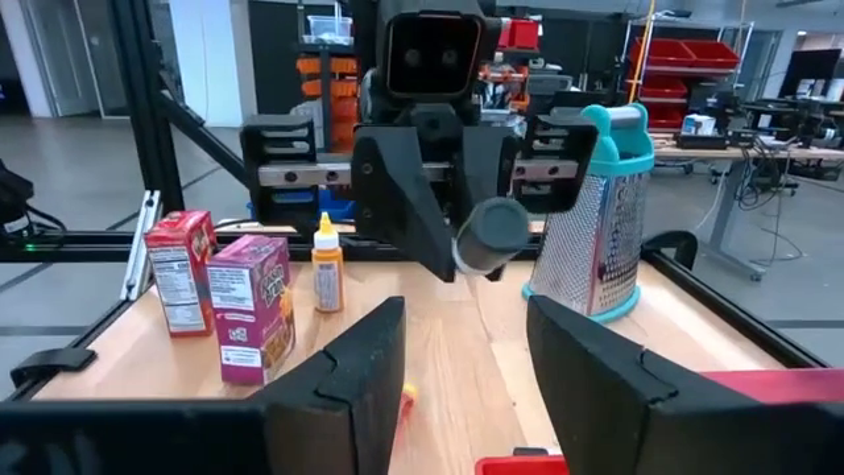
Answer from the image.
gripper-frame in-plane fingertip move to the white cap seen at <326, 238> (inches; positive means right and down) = (-5, 4)
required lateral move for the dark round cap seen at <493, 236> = right
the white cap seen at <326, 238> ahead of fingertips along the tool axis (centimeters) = 36
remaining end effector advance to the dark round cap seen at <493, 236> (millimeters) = 24
